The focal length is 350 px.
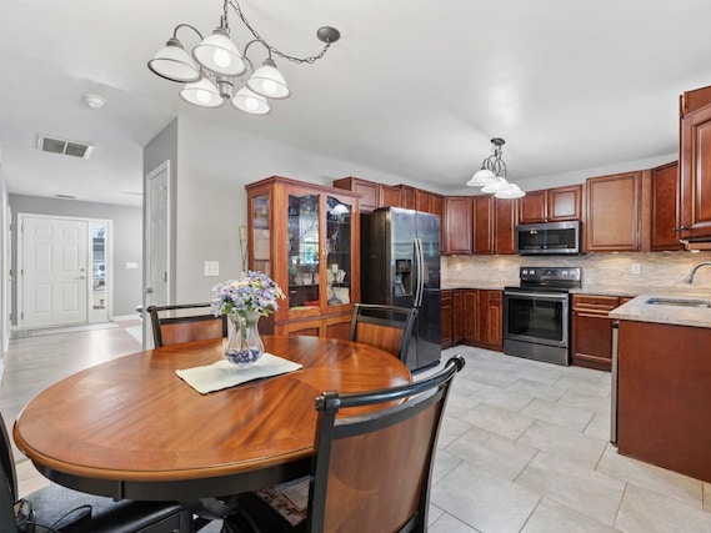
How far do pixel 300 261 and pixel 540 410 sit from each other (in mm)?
2347

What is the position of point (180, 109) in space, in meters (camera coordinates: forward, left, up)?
(2.87, 1.38, 1.25)

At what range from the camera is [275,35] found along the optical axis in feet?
6.40

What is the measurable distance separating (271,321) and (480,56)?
2383 mm

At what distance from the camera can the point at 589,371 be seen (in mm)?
3793

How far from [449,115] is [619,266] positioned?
9.87ft

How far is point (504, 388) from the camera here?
3.28m

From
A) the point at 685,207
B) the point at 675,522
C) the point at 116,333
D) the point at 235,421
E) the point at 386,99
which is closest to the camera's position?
the point at 235,421

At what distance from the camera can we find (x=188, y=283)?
10.0 feet

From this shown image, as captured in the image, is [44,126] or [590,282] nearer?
[44,126]

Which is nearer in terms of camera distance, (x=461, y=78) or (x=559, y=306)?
(x=461, y=78)

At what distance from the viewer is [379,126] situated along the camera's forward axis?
3.17 m

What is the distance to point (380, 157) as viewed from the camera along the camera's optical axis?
161 inches

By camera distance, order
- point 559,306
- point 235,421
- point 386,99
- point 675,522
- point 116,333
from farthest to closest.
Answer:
point 116,333 → point 559,306 → point 386,99 → point 675,522 → point 235,421

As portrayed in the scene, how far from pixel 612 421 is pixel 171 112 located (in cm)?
393

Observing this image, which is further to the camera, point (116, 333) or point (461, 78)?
point (116, 333)

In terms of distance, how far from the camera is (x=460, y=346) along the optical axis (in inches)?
197

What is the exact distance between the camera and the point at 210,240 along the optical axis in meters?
3.19

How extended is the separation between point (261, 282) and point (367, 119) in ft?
6.78

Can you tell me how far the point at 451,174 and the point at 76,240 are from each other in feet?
23.0

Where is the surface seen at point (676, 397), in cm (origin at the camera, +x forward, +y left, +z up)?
(192, -181, -74)

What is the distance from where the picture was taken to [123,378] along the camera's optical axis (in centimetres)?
139

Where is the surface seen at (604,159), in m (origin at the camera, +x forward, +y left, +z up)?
(3.99, -2.88, 1.24)
